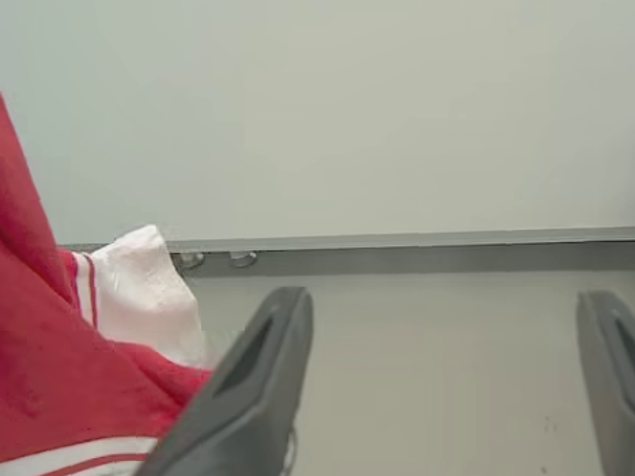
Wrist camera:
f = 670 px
the point at x=45, y=106 depth (from camera) ... 907 millimeters
farther item, the point at x=87, y=148 vs the point at x=454, y=337 ... the point at x=87, y=148
the point at x=201, y=64 camera range ... 809 millimeters
the point at x=201, y=64 → the point at x=45, y=106 length ... 234 millimeters
the point at x=423, y=265 range from camera ... 930 millimeters
